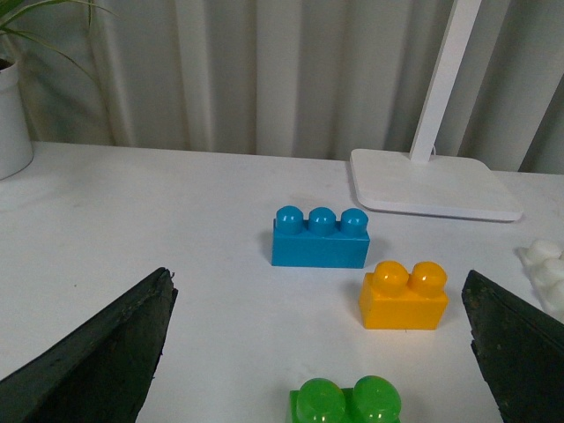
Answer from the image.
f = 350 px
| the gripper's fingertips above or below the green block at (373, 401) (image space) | above |
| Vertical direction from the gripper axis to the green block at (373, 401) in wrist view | down |
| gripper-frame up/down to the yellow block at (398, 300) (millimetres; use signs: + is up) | -133 |
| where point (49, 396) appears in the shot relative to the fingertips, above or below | below |
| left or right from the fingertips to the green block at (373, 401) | right |
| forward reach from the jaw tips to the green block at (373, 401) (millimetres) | 39 |
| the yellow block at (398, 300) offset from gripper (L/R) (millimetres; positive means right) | 85 |
